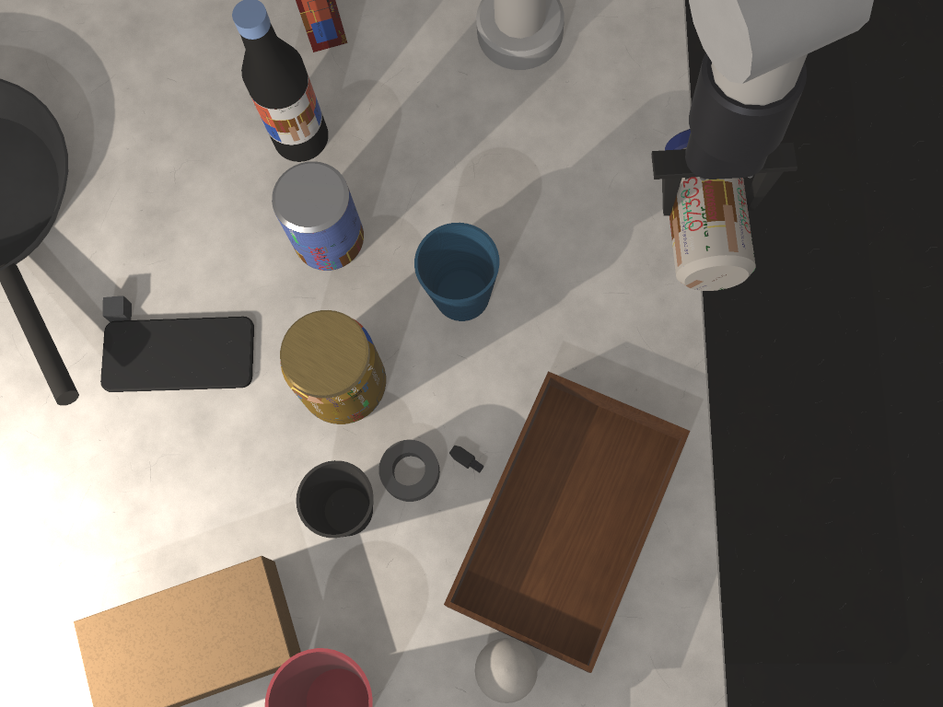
Q: Find the distance between the can at (319, 215) and the camera. Give it in centimeters. Answer in a sentence.
A: The distance between the lens and the can at (319, 215) is 104.0cm.
Q: How far is the surface at (516, 68) from me, looking through this camera? Give it in centimeters. Answer in a sentence.
A: Along the camera's viewing axis, the surface at (516, 68) is 118.9cm out.
Q: Identify whichever of the surface at (694, 46) and the cup at (335, 500) lies farther from the camera. Answer in a sentence.
A: Of the surface at (694, 46) and the cup at (335, 500), the camera is farther from the surface at (694, 46).
Q: What's the depth of the bottle at (279, 86) in this frame? Give it in centimeters. Answer in a sentence.
A: The depth at the bottle at (279, 86) is 103.7cm.
Q: How far are the can at (319, 215) and the cup at (335, 500) from each other? Give it in centimeters. Answer in a sentence.
A: The straight-line distance between the can at (319, 215) and the cup at (335, 500) is 27.4cm.
Q: Need depth of the surface at (345, 302) from the camera. Give it in centimeters. Answer in a sentence.
A: The surface at (345, 302) sits 113.2cm from the camera.
